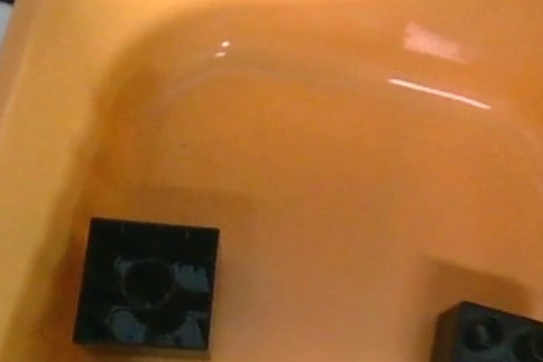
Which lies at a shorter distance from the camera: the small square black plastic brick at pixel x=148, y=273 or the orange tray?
small square black plastic brick

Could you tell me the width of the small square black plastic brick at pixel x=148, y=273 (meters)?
0.031

